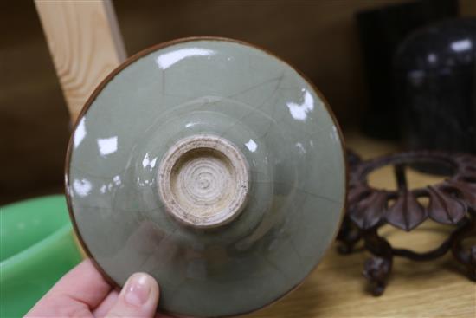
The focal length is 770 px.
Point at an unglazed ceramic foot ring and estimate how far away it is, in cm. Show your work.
Position in the image: (203, 181)
Edges: (193, 135), (215, 227)
Size in the image = √((215 − 193)² + (227 − 135)²) = 95 px
True size ≈ 4.7 cm
Distance from the camera = focal length × true size ÷ size in the image = 770 × 4.7 ÷ 95 = 38.1 cm
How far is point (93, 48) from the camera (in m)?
0.480
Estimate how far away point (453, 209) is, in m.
0.432
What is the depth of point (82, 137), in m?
0.408
